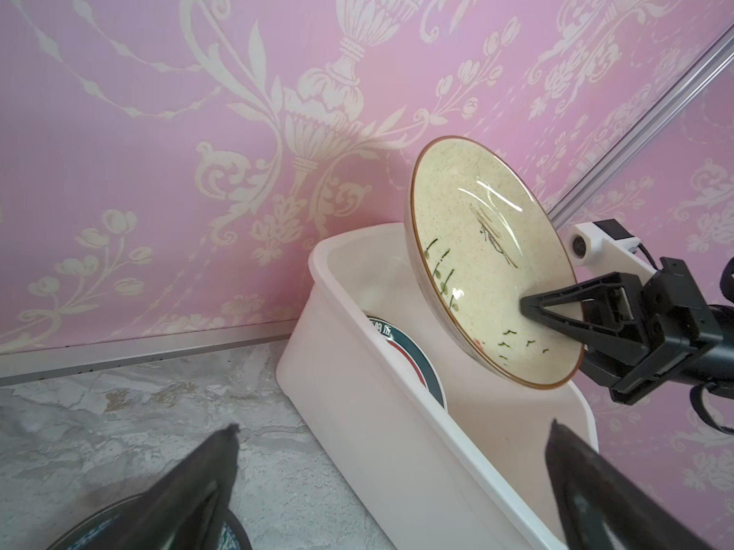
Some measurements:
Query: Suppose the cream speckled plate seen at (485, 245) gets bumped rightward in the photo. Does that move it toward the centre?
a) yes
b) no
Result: b) no
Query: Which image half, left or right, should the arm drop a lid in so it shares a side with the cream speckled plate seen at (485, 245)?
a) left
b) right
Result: b) right
